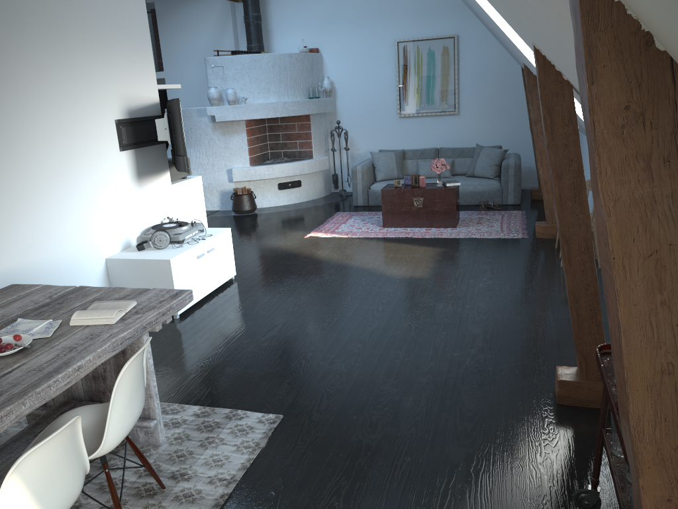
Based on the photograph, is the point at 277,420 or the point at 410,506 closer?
the point at 410,506

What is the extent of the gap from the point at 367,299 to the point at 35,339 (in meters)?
2.89

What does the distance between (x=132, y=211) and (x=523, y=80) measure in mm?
5649

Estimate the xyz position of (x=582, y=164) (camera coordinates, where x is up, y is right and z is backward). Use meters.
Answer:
(0.43, 1.16, -2.81)

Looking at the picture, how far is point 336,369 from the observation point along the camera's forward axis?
3732 millimetres

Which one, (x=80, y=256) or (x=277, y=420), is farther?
(x=80, y=256)

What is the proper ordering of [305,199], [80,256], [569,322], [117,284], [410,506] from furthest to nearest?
[305,199]
[117,284]
[80,256]
[569,322]
[410,506]

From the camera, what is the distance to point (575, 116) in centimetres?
276

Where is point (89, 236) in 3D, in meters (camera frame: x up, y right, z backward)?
(0.14, -1.97, -4.62)

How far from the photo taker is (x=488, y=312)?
4483mm

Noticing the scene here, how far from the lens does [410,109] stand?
9484 millimetres

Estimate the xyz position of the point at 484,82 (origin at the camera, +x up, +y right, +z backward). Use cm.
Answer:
(266, 226, -909)

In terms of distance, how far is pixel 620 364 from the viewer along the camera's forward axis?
0.96 metres

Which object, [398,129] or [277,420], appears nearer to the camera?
[277,420]

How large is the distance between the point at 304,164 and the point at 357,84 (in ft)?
5.37

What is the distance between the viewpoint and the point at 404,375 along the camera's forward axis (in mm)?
3596

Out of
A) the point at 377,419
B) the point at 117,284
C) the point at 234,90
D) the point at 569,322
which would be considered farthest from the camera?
the point at 234,90

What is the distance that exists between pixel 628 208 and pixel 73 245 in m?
4.34

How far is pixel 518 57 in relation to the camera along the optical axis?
649cm

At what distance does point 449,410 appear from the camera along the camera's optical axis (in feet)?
10.4

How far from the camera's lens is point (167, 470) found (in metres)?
2.81

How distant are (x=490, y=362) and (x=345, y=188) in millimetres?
6804

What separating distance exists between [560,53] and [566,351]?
226cm
